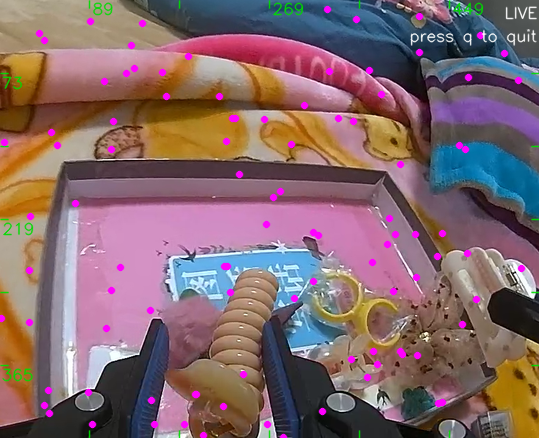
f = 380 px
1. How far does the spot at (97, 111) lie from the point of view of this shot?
36.5 cm
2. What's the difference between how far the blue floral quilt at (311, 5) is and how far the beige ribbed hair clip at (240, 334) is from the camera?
38.4 cm
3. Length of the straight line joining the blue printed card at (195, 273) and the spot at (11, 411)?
15.9 cm
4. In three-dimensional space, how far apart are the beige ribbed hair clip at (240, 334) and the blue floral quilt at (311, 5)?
53.8 cm
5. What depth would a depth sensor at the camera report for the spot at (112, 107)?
37.7 cm
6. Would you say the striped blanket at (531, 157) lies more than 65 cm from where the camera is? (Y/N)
N
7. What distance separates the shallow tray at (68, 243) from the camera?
24.8 cm
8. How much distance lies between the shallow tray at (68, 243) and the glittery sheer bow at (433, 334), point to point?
28.3 cm
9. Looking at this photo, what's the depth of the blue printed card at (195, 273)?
26.4 cm
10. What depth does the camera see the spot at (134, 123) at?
37.1 cm
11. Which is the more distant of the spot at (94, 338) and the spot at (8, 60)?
The spot at (8, 60)
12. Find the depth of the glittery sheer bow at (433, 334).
25.7 cm
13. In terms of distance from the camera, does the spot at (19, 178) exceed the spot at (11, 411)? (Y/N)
Y
